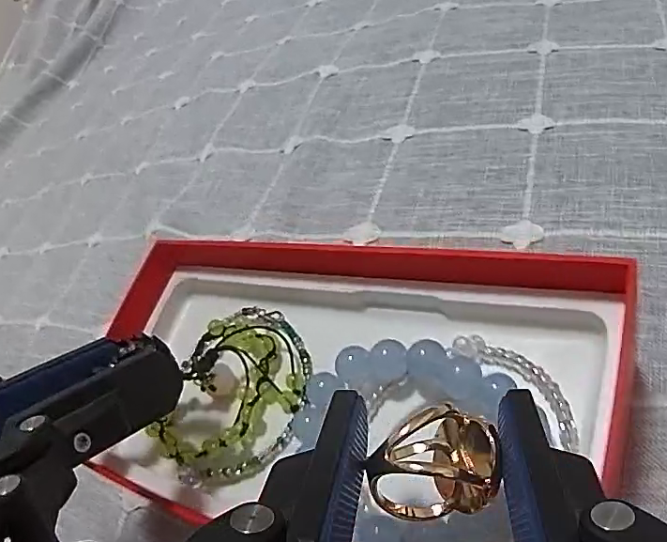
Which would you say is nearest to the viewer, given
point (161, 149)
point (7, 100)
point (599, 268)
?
point (599, 268)

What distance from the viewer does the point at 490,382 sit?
145mm

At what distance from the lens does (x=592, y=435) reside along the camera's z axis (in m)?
0.128

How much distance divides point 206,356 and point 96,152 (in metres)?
0.351

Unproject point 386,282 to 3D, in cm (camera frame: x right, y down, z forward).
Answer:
(1.6, 0.4, 17.9)

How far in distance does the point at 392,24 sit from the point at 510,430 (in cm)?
35.1

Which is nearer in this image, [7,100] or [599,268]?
[599,268]

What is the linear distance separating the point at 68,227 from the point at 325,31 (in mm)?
248

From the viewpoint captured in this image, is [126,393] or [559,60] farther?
[559,60]

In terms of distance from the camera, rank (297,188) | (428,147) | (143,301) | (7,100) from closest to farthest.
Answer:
(143,301), (428,147), (297,188), (7,100)

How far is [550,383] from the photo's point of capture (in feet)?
0.466

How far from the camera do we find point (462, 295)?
0.164m

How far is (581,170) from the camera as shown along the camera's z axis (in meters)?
0.230

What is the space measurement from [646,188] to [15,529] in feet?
0.789

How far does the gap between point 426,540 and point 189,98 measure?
1.338 ft

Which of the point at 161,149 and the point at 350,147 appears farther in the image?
the point at 161,149

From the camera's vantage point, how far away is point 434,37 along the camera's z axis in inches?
13.77

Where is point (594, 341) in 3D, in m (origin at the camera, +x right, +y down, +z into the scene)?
(0.068, 0.019, 0.141)

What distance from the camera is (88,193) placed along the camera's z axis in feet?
1.398

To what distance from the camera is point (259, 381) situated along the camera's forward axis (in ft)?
0.606

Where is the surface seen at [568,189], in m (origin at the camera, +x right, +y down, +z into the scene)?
(0.098, -0.035, 0.227)

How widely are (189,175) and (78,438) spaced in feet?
0.838

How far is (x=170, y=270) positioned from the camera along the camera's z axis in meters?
0.229
